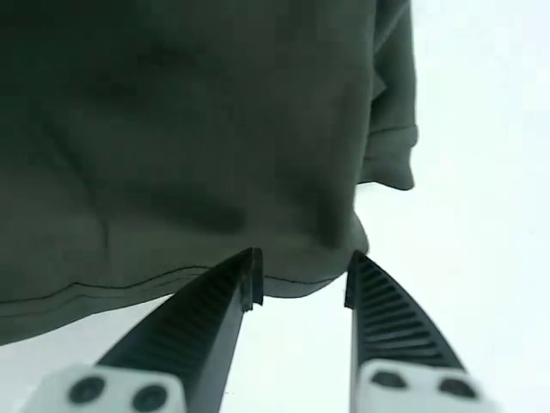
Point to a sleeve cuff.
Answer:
[391,155]

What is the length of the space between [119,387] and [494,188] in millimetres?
170

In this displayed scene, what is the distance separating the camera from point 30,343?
0.168 meters

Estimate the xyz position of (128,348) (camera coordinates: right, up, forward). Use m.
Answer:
(-0.034, -0.031, 0.086)

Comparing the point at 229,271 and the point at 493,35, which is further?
the point at 493,35

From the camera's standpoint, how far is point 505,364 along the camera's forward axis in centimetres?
21.8

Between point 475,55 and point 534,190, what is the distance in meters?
0.071

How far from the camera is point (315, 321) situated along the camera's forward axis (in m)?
0.187

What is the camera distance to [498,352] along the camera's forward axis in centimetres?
21.3

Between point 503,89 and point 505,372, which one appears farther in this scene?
point 505,372

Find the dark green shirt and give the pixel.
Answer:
(188, 130)

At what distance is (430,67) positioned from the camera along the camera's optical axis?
15.5 cm

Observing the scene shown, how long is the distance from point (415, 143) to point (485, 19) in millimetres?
53

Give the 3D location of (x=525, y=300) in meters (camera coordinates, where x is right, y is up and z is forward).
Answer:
(0.127, -0.049, 0.203)

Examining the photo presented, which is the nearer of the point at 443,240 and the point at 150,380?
the point at 150,380

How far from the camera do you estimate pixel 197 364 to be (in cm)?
8.3

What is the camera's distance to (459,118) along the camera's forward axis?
16.4cm

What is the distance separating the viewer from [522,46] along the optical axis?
157 mm

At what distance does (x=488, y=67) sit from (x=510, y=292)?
4.47 inches
